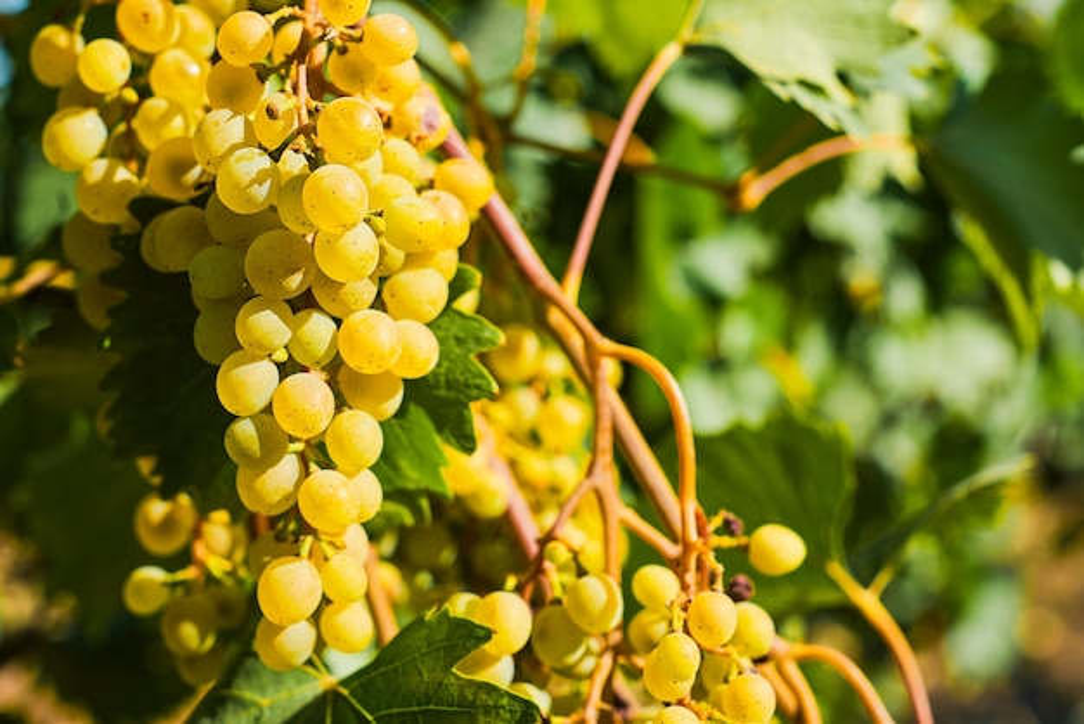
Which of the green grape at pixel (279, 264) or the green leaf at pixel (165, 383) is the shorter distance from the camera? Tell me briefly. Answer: That's the green grape.
